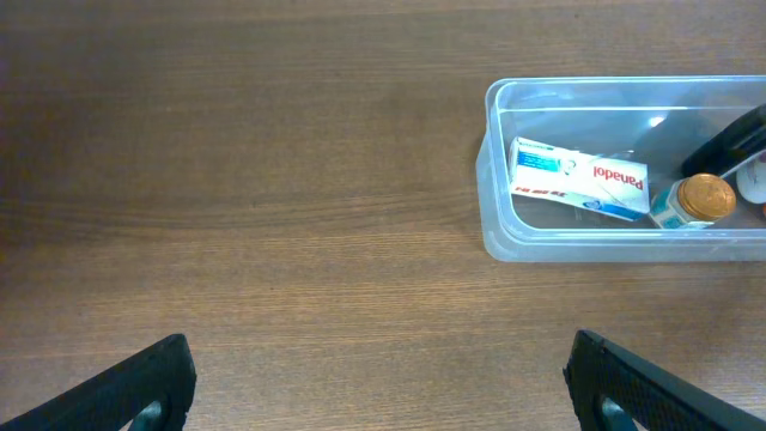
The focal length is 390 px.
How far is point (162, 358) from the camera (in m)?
0.082
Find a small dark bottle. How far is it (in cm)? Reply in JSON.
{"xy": [737, 143], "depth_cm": 32.2}
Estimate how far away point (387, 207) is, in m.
0.371
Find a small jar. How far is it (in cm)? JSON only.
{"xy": [698, 201], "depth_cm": 31.4}
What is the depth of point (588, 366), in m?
0.087
